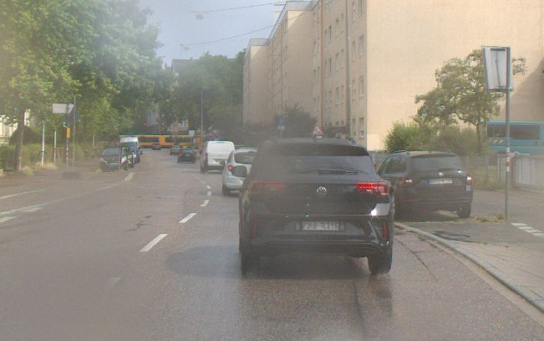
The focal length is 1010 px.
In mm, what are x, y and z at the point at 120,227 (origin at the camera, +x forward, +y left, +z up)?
(18709, 2795, -1005)

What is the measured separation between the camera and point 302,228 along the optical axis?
34.7 ft

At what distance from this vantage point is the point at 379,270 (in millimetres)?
10948

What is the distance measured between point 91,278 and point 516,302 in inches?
177

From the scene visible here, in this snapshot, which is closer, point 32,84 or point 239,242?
point 239,242

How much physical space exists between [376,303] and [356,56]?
6337 cm

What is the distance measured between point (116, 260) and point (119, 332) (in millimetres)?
4781

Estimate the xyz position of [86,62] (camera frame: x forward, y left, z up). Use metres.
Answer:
(49.87, 9.19, 5.09)

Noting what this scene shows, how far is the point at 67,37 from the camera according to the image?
161 ft

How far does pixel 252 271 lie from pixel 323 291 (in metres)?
0.80

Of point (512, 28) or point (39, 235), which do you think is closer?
point (39, 235)

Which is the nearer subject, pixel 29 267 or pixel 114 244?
pixel 29 267

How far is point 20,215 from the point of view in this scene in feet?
70.6

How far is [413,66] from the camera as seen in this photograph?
68.9 metres

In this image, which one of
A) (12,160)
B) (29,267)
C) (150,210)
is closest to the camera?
(29,267)

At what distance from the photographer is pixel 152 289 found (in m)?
10.5

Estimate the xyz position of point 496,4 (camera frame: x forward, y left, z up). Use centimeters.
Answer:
(6908, -1536, 1081)

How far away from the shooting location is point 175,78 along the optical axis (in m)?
75.8

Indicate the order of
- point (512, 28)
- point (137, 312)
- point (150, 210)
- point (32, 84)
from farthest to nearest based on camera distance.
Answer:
point (512, 28) > point (32, 84) > point (150, 210) > point (137, 312)

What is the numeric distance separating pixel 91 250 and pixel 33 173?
37.4 metres

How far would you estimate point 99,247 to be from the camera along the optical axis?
14711mm

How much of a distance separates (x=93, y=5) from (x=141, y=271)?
134 feet

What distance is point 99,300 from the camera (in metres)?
9.66
